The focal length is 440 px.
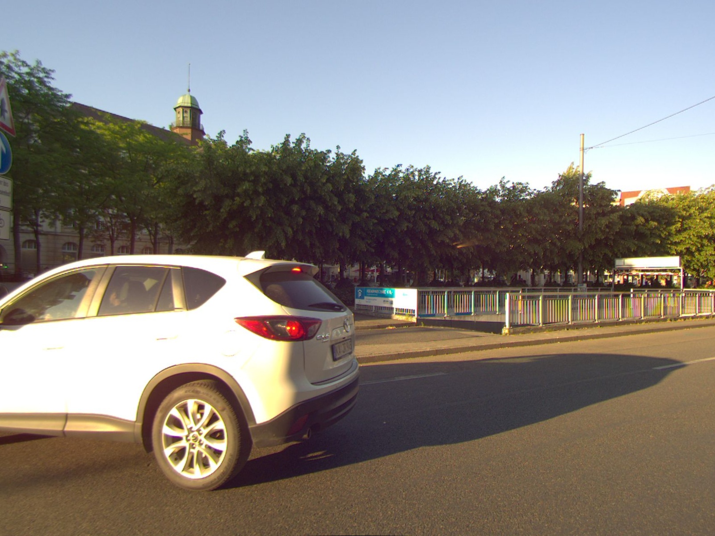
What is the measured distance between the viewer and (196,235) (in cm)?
1850

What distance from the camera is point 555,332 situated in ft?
39.2

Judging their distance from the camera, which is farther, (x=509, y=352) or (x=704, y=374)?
(x=509, y=352)

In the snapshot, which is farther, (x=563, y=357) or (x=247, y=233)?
(x=247, y=233)

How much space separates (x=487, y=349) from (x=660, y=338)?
17.4 ft

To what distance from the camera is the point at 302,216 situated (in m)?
19.6

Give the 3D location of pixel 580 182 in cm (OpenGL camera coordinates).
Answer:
(1487, 551, -2934)

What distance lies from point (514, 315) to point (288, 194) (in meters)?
10.6

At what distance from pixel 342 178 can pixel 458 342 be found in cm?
1345

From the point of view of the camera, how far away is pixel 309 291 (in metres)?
3.51

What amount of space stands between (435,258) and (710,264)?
2199 centimetres

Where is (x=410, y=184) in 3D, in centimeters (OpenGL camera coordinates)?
(313, 477, -2614)

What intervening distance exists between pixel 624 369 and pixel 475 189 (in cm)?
2190

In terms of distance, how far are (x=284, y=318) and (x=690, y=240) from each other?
3721 cm

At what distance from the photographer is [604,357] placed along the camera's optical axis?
337 inches

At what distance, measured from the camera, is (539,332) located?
11.9m

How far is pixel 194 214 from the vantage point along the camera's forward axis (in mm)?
18515

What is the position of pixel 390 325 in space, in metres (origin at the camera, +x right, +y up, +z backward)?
(1.07, -1.79, -14.24)

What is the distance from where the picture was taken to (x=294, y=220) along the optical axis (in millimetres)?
19181

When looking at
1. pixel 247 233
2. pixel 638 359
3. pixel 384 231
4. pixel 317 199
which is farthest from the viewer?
pixel 384 231

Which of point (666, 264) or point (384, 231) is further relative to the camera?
point (666, 264)

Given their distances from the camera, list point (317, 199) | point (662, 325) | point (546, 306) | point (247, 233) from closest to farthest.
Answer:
point (546, 306)
point (662, 325)
point (247, 233)
point (317, 199)

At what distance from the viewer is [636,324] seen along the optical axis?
14.0 m
